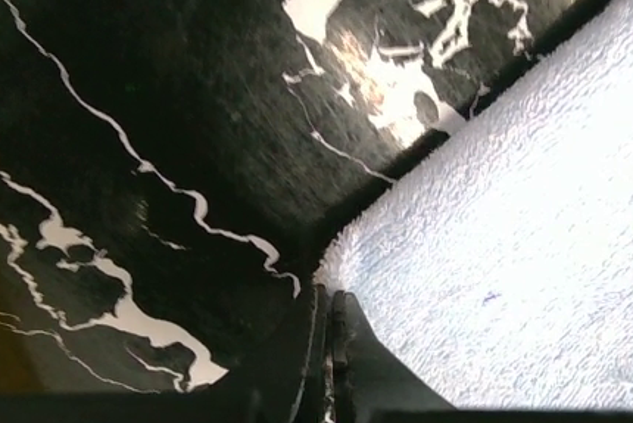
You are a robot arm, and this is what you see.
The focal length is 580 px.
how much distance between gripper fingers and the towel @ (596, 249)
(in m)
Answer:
My estimate: 0.090 metres.
